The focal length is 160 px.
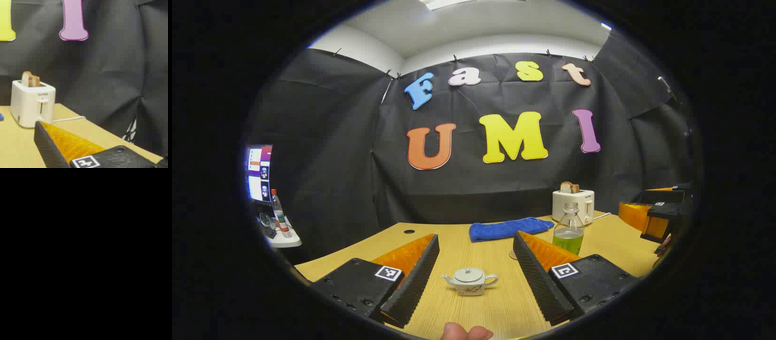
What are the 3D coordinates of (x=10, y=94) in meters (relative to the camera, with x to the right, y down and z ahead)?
(-0.339, 0.061, 0.701)

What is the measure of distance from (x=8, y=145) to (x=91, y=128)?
31.5 centimetres

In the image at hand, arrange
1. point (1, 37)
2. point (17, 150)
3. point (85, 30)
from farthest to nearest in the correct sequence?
point (85, 30) → point (1, 37) → point (17, 150)

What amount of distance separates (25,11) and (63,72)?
15.07 inches

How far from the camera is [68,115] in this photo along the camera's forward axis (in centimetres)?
70.5

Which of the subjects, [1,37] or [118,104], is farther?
[118,104]

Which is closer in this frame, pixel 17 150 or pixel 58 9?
pixel 17 150

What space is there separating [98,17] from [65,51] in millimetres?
279

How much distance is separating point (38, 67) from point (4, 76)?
6.56 inches

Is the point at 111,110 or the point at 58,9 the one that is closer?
the point at 58,9

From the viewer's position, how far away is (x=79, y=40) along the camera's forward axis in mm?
760

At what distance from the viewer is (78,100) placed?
2.720ft

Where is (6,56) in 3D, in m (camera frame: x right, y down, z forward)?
(-0.347, -0.141, 0.652)

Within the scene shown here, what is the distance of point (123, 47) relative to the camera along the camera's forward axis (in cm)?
81.9

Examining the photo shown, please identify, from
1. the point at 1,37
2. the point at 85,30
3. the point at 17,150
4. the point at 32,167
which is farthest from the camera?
the point at 85,30

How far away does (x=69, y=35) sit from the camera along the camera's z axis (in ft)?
2.38

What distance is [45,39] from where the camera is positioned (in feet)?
2.31

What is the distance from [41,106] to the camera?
0.52m

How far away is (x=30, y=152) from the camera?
1.309 feet

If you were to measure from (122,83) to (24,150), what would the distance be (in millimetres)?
602

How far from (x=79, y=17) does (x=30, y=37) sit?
10.70 inches

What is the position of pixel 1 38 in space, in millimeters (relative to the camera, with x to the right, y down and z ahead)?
(-367, -235, 631)

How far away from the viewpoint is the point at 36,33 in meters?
0.69
